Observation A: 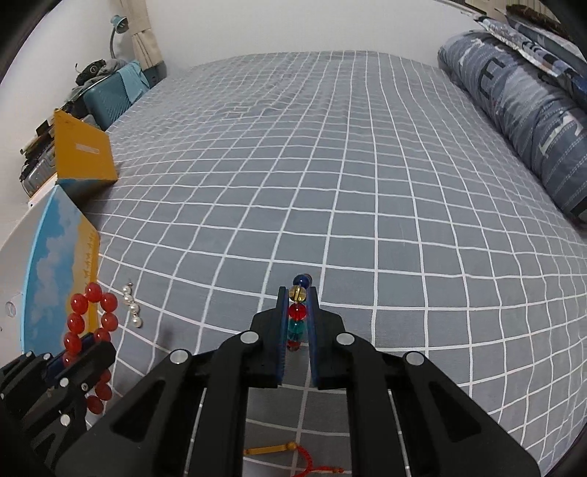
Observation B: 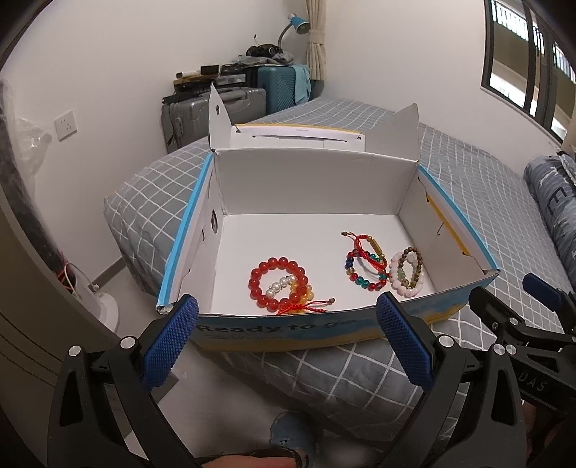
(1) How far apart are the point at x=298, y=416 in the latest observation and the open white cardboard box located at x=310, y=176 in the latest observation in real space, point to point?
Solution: 26.4 inches
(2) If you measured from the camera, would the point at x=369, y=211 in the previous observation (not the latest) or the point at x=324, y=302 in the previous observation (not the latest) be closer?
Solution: the point at x=324, y=302 in the previous observation (not the latest)
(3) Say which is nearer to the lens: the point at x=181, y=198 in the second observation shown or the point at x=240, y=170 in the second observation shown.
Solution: the point at x=240, y=170 in the second observation shown
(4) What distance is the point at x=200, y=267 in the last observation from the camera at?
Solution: 8.9 inches
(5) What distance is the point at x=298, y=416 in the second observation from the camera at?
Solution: 20.3 inches
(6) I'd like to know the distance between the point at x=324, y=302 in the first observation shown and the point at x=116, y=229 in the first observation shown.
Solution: 12.5 inches
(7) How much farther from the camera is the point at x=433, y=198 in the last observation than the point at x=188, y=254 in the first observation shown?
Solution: 2.2 inches
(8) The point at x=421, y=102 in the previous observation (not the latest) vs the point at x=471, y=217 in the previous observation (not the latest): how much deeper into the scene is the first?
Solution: 10.3 inches
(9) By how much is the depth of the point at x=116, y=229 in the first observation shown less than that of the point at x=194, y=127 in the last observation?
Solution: 17.1 inches
